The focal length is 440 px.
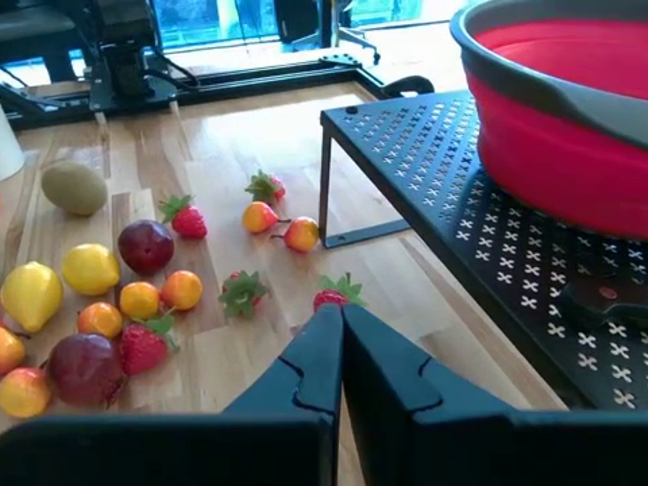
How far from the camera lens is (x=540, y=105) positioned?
17.5 centimetres

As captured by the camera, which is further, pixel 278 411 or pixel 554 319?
pixel 554 319

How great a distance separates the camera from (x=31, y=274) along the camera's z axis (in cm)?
33.4

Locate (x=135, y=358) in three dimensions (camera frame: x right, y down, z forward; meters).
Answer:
(-0.132, 0.081, 0.299)

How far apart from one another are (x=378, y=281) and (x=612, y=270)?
0.660 feet

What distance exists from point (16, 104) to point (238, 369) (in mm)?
545

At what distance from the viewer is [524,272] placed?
20.6cm

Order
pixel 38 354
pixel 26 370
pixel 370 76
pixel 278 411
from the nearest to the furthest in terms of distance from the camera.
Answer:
pixel 278 411, pixel 26 370, pixel 38 354, pixel 370 76

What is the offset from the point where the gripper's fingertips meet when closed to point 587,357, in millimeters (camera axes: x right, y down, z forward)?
(94, 25, 61)

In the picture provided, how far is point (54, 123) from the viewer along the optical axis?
622 mm

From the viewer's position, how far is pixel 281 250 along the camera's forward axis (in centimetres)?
41.8

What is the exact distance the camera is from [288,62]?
0.795 metres

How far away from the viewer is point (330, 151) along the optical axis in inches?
13.99

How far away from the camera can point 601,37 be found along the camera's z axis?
29.1cm

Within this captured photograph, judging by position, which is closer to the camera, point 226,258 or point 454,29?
point 454,29

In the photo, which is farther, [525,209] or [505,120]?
[525,209]

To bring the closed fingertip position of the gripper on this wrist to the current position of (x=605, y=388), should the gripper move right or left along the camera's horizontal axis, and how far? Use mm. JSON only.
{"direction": "right", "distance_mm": 95}

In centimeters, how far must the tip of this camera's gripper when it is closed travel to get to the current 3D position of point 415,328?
25.3

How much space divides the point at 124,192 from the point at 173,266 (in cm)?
15.1

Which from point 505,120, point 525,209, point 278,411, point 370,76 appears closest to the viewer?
point 278,411

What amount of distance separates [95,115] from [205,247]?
370 mm

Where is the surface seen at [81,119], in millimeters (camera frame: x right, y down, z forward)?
(-360, -183, 632)

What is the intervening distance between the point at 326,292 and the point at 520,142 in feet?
0.612

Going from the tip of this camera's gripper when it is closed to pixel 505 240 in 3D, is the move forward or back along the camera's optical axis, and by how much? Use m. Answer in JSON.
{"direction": "forward", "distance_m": 0.113}

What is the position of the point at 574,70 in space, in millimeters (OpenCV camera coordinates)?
(167, -115, 299)

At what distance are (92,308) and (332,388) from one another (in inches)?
12.33

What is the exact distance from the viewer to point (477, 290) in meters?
0.204
